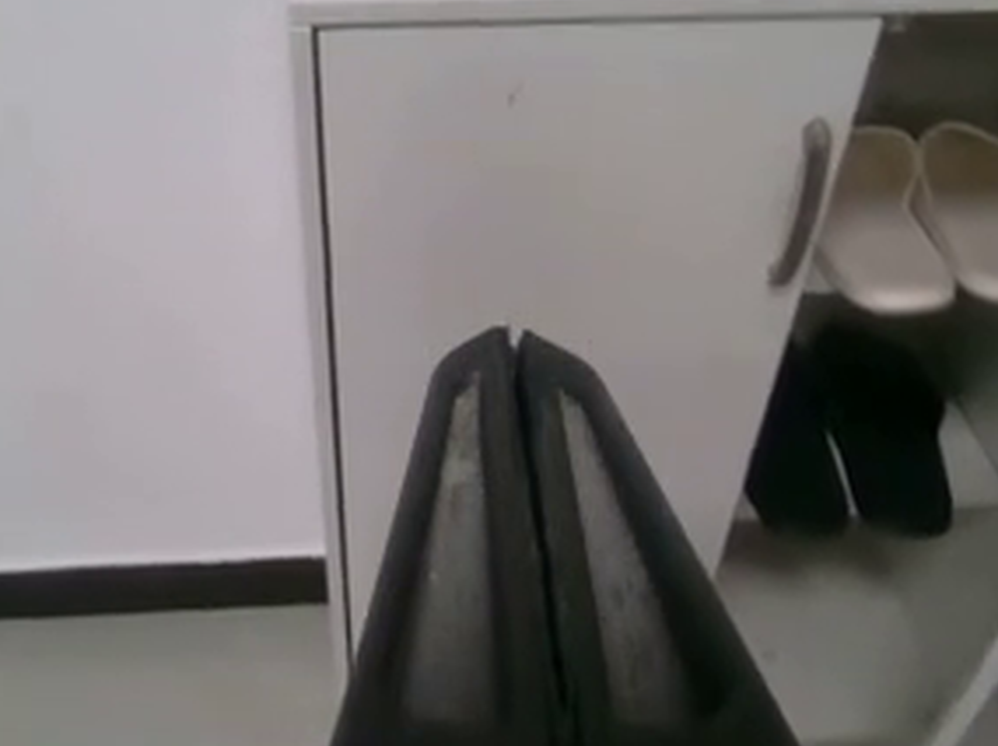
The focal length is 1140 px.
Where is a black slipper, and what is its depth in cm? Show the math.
Pixel: (880, 394)
Opposite edges: (834, 442), (940, 418)
Span in the image = √((940 - 834)² + (442 - 418)²) = 109 px
Actual span ≈ 10.0 cm
Depth = focal length × actual span / span in the image = 1140 × 10.0 / 109 = 104.6 cm
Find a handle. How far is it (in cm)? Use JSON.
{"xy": [817, 127], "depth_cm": 59.4}
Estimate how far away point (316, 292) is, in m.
0.624
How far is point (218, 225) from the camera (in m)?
0.987
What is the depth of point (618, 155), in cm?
59.6
